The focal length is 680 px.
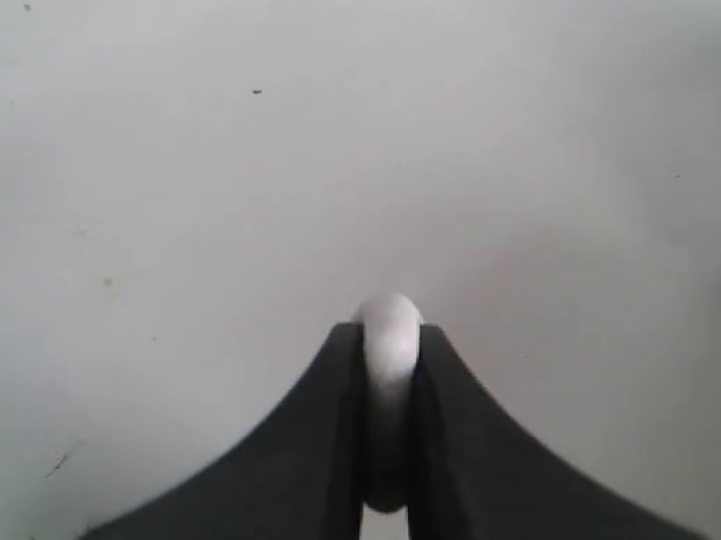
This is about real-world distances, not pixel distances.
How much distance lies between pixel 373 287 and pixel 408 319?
23.9 centimetres

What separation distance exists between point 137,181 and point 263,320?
105mm

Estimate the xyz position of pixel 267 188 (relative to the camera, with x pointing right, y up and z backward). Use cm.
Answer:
(-5.0, 4.4, -36.8)

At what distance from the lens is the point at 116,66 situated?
389 mm

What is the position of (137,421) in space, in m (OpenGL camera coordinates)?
(-0.110, -0.074, -0.349)

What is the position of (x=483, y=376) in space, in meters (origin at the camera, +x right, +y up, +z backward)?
(0.061, -0.052, -0.343)

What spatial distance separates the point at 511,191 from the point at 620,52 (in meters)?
0.100

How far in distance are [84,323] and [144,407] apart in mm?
54

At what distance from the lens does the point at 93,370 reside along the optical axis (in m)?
0.355

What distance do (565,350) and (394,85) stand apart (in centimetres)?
16.7

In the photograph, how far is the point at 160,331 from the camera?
1.172ft

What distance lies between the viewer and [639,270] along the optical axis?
0.346 m

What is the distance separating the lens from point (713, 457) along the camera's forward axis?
0.330 meters

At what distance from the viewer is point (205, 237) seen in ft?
1.199

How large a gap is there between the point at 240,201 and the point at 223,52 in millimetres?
90

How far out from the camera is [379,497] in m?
0.104

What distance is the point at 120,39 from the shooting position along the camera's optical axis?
0.392 metres

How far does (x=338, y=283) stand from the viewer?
1.169 feet
